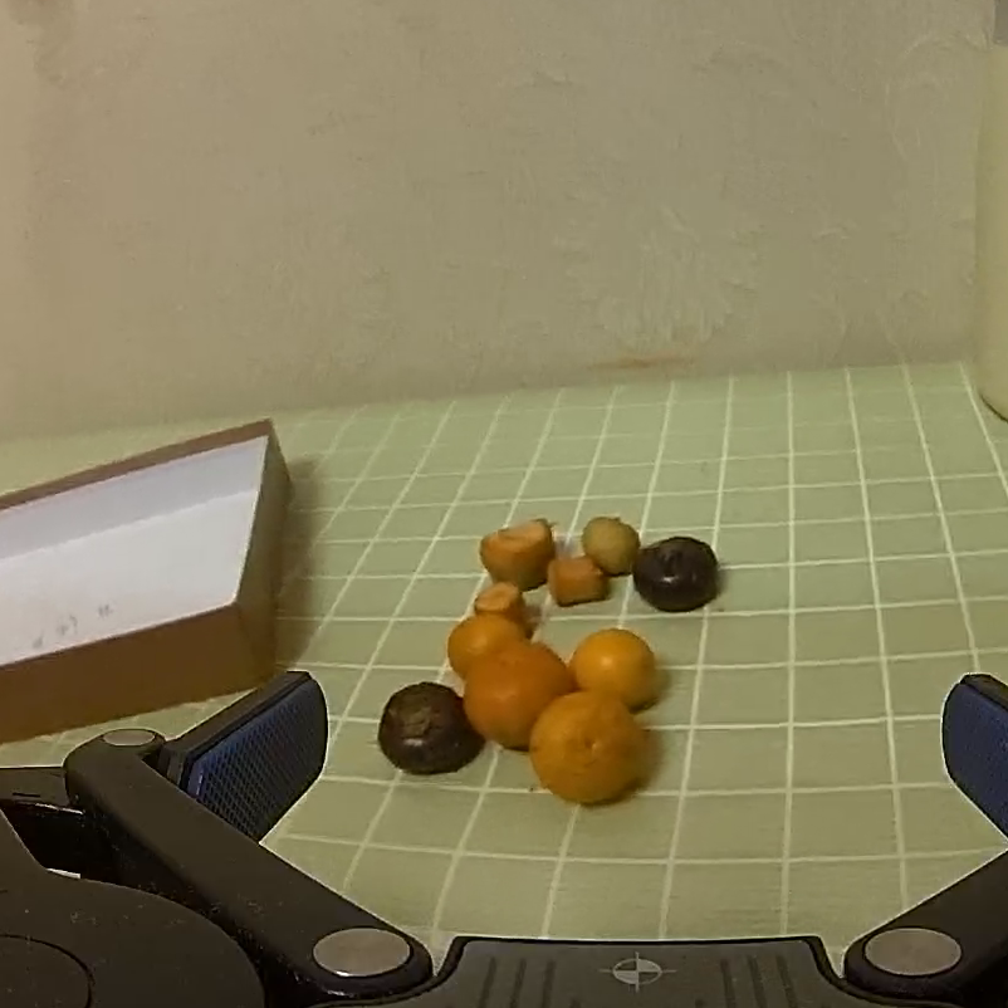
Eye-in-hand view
Give me the width of the orange at (586, 752), please. Reply in plain English. I'd estimate 40mm.
What's the distance from my viewpoint to the cardboard tray at (104, 593)? Reply in plain English. Depth: 494mm.
